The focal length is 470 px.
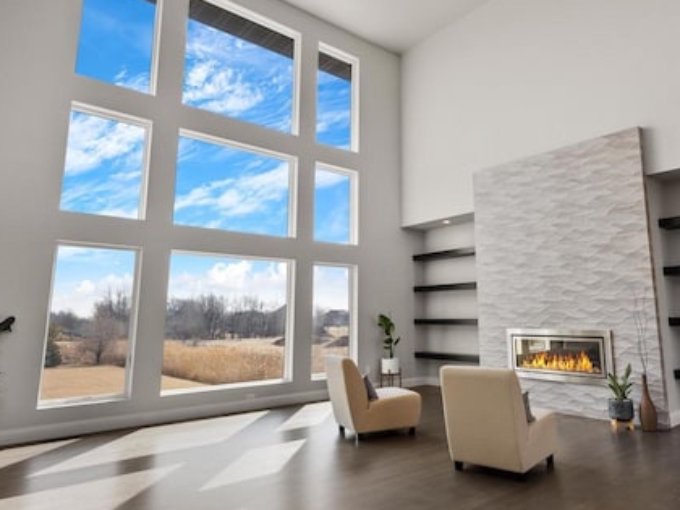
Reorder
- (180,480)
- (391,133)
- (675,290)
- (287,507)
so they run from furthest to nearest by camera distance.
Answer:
(391,133)
(675,290)
(180,480)
(287,507)

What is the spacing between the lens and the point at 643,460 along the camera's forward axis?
3.94 m

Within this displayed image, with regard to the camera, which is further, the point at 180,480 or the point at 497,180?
the point at 497,180

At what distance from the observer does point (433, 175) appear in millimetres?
8584

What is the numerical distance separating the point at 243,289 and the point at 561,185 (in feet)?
16.3

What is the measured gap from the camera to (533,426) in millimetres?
3753

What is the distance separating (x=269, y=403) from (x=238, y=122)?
171 inches

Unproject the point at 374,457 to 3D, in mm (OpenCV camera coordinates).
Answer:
(350, 1887, 4467)

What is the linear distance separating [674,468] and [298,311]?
214 inches

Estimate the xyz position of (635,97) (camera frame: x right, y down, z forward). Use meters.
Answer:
(3.79, -2.02, 5.54)

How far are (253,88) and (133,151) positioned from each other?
224 centimetres

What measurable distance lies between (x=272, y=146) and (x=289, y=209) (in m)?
1.06

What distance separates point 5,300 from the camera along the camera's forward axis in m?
5.70

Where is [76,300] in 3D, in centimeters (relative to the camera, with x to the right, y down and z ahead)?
(-318, 54, 625)

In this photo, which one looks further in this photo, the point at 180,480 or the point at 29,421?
the point at 29,421

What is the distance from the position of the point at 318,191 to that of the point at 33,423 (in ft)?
16.4

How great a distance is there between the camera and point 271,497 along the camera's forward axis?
3566 mm

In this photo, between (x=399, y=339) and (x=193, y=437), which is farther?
(x=399, y=339)

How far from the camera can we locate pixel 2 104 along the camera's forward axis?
5836 millimetres

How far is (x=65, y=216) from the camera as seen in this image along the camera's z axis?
614cm

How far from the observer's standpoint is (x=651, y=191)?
5.42 metres

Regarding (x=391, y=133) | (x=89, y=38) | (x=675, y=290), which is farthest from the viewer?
(x=391, y=133)

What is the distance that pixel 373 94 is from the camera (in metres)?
9.20
